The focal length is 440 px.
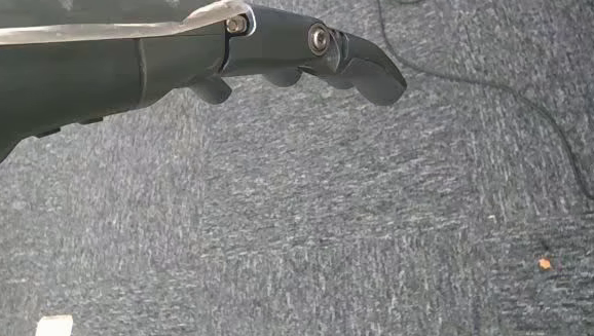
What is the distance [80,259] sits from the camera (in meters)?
0.970

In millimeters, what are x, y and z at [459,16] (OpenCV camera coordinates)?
(261, -244, 716)

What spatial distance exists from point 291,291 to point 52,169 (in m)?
0.830

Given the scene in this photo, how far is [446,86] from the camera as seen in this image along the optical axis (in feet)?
2.253

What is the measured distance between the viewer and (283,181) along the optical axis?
0.776m

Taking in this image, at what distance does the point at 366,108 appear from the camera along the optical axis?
0.744 metres

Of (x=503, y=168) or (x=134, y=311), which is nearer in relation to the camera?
(x=503, y=168)

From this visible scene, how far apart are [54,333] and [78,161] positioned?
41.6 cm

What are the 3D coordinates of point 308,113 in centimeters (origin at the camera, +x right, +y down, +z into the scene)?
(2.0, -9.9, 79.8)

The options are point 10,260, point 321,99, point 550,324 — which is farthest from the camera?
point 10,260

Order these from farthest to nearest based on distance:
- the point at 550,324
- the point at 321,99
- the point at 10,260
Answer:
1. the point at 10,260
2. the point at 321,99
3. the point at 550,324

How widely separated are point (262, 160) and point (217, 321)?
0.284m

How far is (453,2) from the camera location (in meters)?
0.731

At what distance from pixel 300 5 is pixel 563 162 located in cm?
57.0

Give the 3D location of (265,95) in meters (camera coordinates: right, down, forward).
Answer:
(-0.063, -0.145, 0.869)

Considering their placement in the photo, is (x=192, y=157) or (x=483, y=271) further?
(x=192, y=157)

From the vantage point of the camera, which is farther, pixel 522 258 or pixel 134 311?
pixel 134 311

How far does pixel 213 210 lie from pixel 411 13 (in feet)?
1.641

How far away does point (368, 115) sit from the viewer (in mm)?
737

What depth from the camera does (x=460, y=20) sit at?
2.344ft

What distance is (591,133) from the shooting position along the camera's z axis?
1.878 feet

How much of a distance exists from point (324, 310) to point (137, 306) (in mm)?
391

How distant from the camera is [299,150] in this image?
2.558 feet
